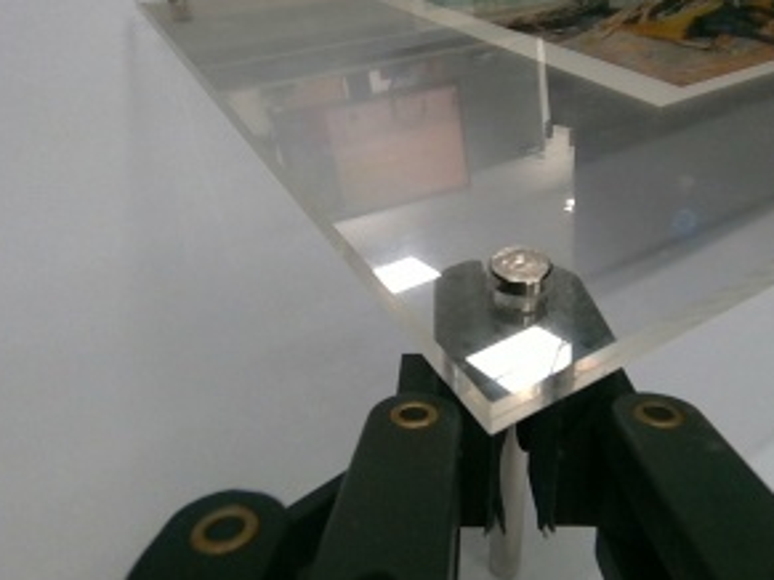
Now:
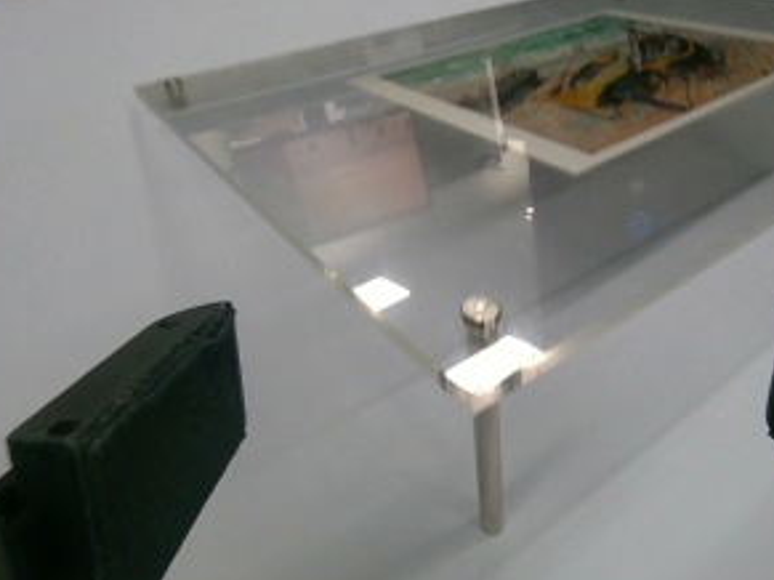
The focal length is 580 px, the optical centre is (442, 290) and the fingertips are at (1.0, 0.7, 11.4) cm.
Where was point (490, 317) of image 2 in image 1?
[533, 277]
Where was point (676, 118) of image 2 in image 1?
out of view
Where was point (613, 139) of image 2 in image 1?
[709, 72]
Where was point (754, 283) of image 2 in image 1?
out of view
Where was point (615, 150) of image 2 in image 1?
[714, 84]
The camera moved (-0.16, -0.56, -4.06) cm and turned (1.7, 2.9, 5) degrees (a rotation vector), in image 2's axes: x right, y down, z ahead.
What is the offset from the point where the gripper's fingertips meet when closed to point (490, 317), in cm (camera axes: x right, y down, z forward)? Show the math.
Match in image 1: (533, 277)
Lens distortion: small
Without the rotation = (533, 277) rotated by (-1.7, -2.9, -5) degrees = (502, 288)
Shift in y = 288 − 317 = -29 px
Pixels from centre = 288 − 290 = -2 px
Depth = (focal length × move down − pixels from centre × move ahead) ÷ shift = (580 × (-0.56) − (-2) × (-4.06)) ÷ (-29) = (-324.8 − 8.12) ÷ (-29) = -332.92 ÷ (-29) = 11.5 cm
Right of the camera = (x − centre x) × depth ÷ focal length = (490 − 442) × 11.5 ÷ 580 = 1.0 cm
Down from the camera = (y − centre y) × depth ÷ focal length = (317 − 290) × 11.5 ÷ 580 = 0.5 cm
From the fingertips = (right, down, depth) − fingertips = (1.0, 0.5, 11.5) − (1.0, 0.7, 11.4) = (0.0, -0.2, 0.1) cm
Would closing now pinch that exact spot? yes
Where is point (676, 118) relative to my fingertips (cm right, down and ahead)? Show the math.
Match in image 1: out of view, so can't triangulate
Estimated depth ≈ 19.7 cm
Right of the camera = (x − centre x) × depth ÷ focal length = (676 − 442) × 19.7 ÷ 580 = 7.9 cm
Down from the camera = (y − centre y) × depth ÷ focal length = (118 − 290) × 19.7 ÷ 580 = -5.8 cm
From the fingertips = (right, down, depth) − fingertips = (7.9, -5.8, 19.7) − (1.0, 0.7, 11.4) = (6.9, -6.5, 8.3) cm
Would closing now pinch that exact spot? no
